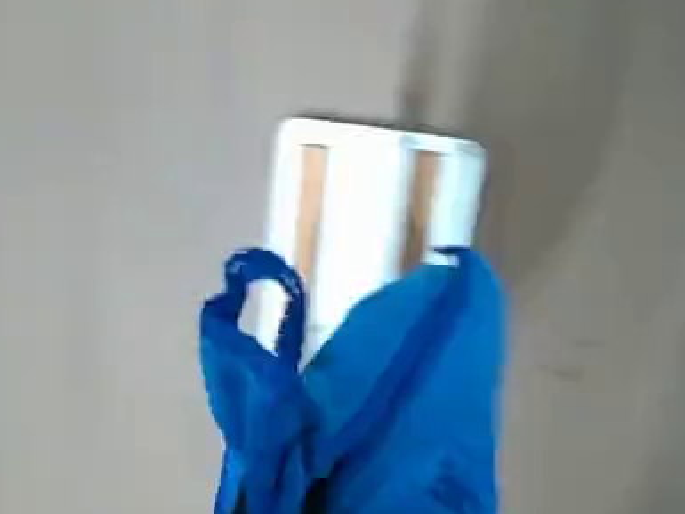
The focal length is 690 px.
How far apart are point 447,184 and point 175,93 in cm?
15.4

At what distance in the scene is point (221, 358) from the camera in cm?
14.4

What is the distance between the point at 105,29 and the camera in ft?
1.219

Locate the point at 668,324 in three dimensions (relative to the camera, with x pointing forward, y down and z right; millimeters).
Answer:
(374, 37, 175)

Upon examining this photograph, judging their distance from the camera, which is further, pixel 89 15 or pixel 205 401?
pixel 205 401

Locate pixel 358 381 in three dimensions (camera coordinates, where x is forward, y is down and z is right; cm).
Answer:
(15.8, 2.9, 0.4)

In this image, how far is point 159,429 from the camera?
425 millimetres

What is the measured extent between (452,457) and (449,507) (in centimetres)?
1.1

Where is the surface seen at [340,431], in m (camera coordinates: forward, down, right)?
(0.149, 0.038, 0.000)

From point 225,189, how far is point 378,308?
0.746 feet

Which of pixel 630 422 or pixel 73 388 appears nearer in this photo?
pixel 630 422

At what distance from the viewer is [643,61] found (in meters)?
0.345

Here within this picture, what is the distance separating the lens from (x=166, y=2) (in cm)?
36.4

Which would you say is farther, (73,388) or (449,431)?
(73,388)

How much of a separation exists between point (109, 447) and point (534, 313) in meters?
0.275

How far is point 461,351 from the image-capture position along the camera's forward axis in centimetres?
17.2

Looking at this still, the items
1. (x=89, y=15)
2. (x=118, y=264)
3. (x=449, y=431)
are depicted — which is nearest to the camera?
(x=449, y=431)

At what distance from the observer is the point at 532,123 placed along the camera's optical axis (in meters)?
0.357

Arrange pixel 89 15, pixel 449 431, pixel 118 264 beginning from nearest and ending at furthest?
pixel 449 431, pixel 89 15, pixel 118 264

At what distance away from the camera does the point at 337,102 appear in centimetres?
36.6

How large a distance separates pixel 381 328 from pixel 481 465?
41 mm

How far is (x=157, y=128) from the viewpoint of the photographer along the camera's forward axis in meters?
0.380

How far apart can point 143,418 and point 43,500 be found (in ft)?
0.330
